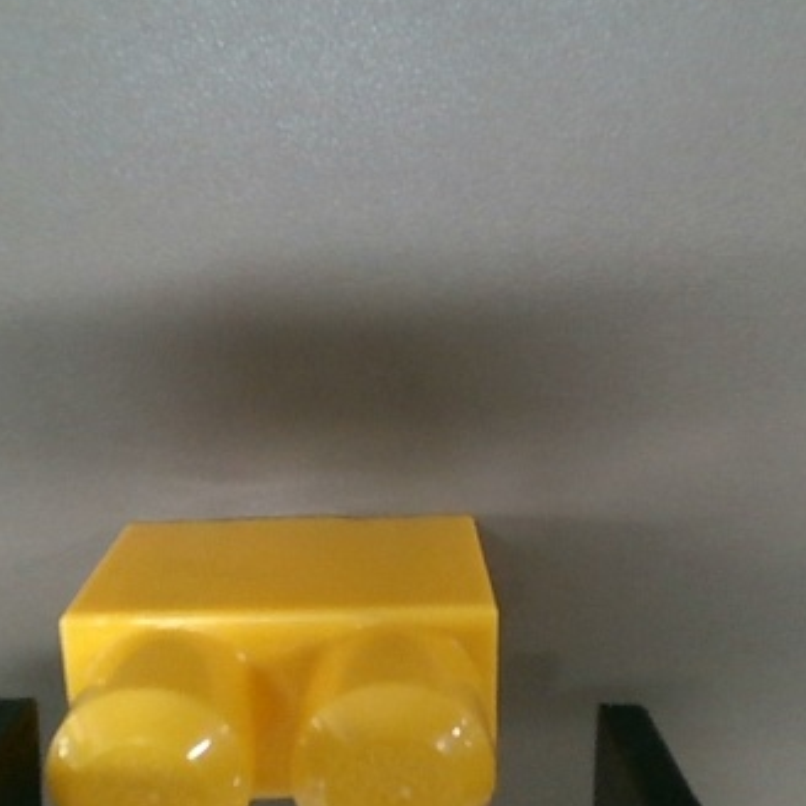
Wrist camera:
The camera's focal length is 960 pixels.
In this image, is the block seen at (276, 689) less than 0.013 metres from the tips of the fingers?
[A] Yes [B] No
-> [B]
